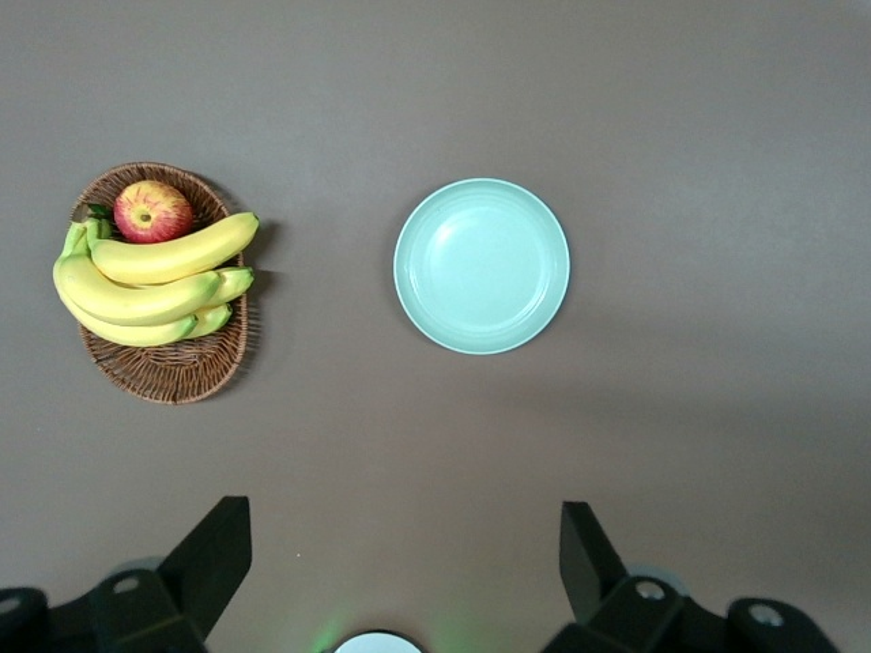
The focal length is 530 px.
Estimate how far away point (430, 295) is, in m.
0.623
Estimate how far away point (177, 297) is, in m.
0.539
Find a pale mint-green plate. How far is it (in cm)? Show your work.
Location: (482, 250)
Opposite edges: (393, 266), (569, 266)
Span in the image = 569 - 393 = 176 px
True span ≈ 19.9 cm
Distance from the camera = focal length × true span / span in the image = 530 × 19.9 / 176 = 59.9 cm
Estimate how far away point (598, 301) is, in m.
0.624
